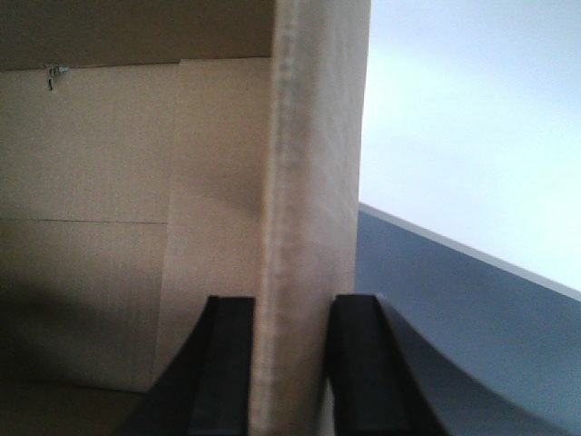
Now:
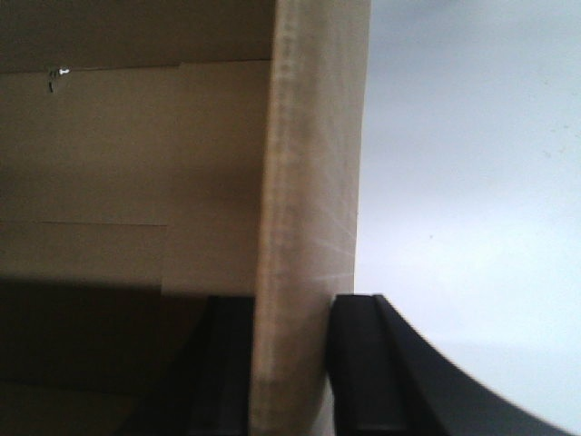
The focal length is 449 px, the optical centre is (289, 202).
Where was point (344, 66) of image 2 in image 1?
[345, 63]
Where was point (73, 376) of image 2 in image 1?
[72, 374]
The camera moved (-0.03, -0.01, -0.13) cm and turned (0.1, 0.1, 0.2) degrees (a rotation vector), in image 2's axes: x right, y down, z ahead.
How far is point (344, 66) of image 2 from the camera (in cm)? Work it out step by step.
In image 1: (345, 63)
Lens distortion: small
With the camera's turn undone = (345, 63) rotated by (-0.1, -0.1, -0.2) degrees = (344, 64)
Disparity in y = 64 - 66 = -2 px, too small to triangulate
Estimated depth ~ 12.3 cm
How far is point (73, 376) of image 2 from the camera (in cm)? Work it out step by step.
In image 1: (72, 374)
Lens distortion: small
With the camera's turn undone = (72, 374) rotated by (-0.1, -0.1, -0.2) degrees = (71, 376)
Disparity in x = 71 - 73 = -2 px, too small to triangulate
Estimated depth ~ 35.2 cm
